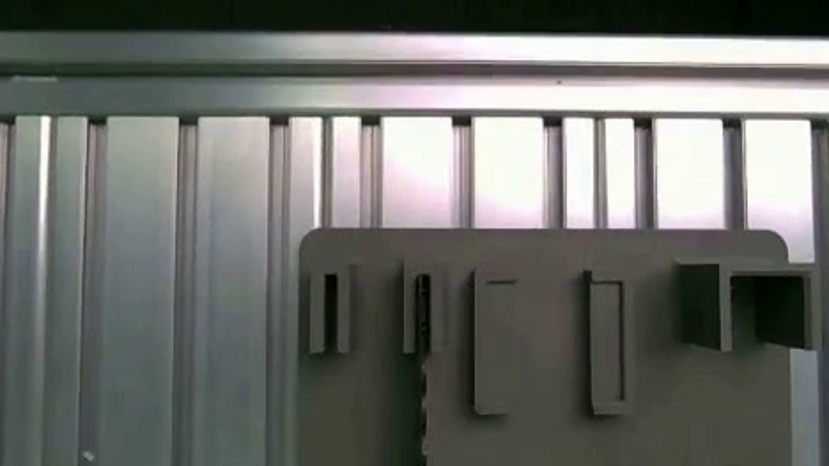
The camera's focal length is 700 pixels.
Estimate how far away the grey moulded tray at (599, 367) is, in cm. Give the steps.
True size ≈ 20.5 cm
Edge pixels: (299, 419), (788, 421)
Apparent size = √((788 − 299)² + (421 − 419)²) = 489 px
Depth = focal length × true size / apparent size = 700 × 20.5 / 489 = 29.3 cm
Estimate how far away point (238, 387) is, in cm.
29.5
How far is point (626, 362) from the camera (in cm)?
28.1
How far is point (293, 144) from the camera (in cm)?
30.3
